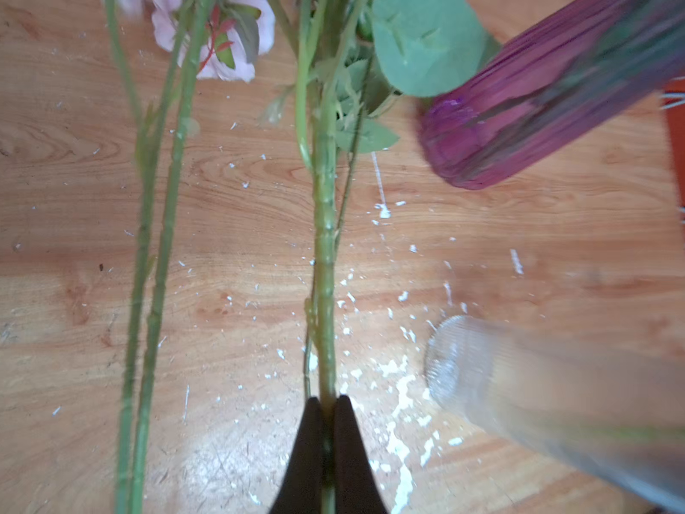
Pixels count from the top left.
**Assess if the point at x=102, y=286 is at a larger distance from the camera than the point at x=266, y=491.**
no

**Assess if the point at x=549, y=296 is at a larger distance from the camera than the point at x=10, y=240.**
yes

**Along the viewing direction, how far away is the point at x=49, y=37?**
0.185 meters

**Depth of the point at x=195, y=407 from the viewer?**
0.203 meters

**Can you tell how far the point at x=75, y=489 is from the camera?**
0.174 meters

